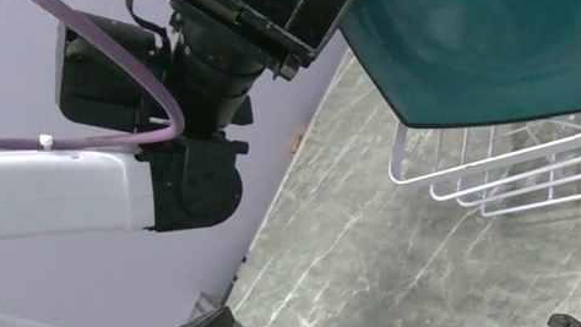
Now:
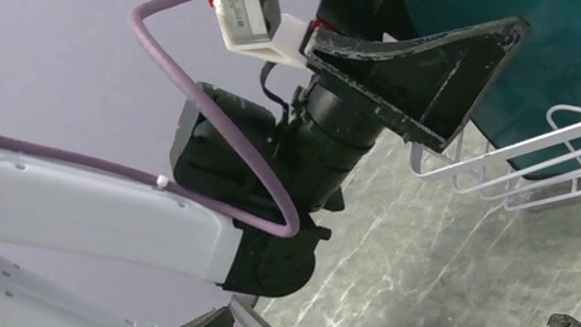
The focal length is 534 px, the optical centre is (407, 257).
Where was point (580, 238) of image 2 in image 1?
[558, 243]
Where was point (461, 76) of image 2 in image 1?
moved
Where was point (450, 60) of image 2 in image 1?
moved
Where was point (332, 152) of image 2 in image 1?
moved
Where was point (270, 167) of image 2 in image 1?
moved
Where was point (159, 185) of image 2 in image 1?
moved
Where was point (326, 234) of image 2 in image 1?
moved
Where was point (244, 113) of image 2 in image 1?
moved
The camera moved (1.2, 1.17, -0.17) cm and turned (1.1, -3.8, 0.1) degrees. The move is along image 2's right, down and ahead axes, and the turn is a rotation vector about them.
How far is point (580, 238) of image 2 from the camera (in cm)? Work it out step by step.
Match in image 1: (558, 243)
Lens distortion: small
With the camera's turn undone = (558, 243) rotated by (-1.1, 3.8, -0.1) degrees = (597, 253)
Parallax in x = 597 - 580 = 17 px
Pixels from centre = 597 - 407 = 190 px
Depth = (focal length * move right - pixels from centre * move ahead) / parallax = (534 * 1.2 - 190 * (-0.17)) / 17 = (640.8 - (-32.3)) / 17 = 673.1 / 17 = 39.6 cm
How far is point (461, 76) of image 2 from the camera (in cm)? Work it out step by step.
Match in image 1: it moved, so can't triangulate
Estimated depth ≈ 30.6 cm
